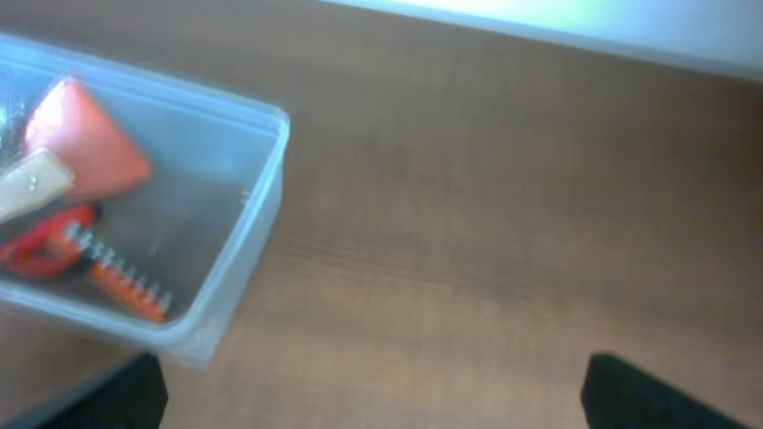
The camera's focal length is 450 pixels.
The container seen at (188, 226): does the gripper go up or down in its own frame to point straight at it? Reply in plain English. You'd move down.
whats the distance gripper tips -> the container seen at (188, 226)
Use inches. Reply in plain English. Close to 13.3 inches.
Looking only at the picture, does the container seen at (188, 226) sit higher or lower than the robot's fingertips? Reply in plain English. The container seen at (188, 226) is higher in the picture.
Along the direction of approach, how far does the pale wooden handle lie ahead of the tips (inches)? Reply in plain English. 10.1 inches forward.
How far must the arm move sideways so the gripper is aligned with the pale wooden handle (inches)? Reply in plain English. Probably 10.5 inches to the left.
